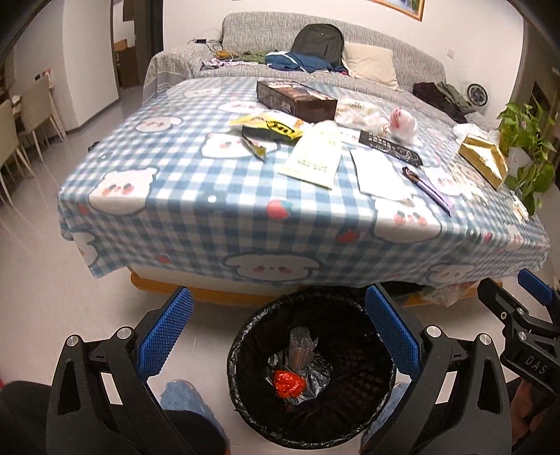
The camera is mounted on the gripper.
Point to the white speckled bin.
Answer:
Not visible
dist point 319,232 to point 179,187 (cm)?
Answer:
15.5
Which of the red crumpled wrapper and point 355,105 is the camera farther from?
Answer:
red crumpled wrapper
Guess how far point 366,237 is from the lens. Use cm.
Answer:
22.2
